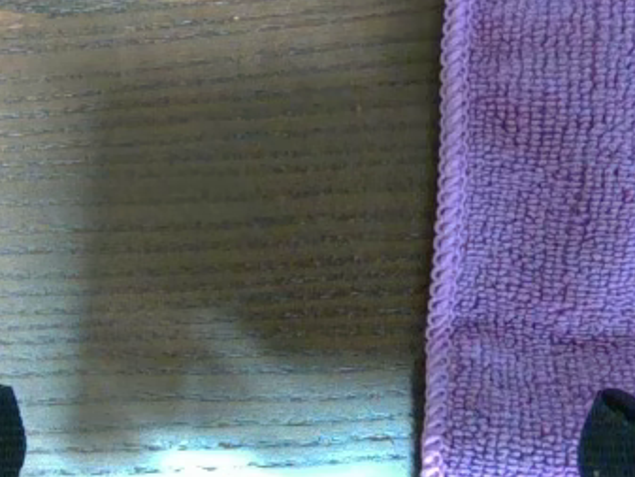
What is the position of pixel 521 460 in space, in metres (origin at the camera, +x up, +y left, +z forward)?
(-0.041, -0.038, 0.118)

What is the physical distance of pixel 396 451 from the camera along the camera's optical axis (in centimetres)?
12.2

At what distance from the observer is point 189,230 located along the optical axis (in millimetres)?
118

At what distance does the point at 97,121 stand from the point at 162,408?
0.058m

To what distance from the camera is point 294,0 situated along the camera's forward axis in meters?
0.114

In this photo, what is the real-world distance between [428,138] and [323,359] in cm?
4.7

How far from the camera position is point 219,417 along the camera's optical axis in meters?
0.122

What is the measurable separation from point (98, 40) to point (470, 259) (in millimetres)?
83

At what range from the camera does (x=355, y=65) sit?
115 millimetres

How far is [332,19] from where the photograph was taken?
0.375ft

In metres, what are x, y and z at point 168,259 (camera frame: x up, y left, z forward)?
(-0.004, 0.029, 0.119)

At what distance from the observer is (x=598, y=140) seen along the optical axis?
4.54 inches

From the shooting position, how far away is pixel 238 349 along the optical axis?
12.0cm

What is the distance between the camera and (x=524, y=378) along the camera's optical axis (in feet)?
0.391

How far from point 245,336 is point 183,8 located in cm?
6.4

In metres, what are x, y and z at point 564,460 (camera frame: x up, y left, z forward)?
(-0.041, -0.046, 0.117)

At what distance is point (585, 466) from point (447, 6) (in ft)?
0.268

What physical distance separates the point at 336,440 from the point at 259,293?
33 millimetres
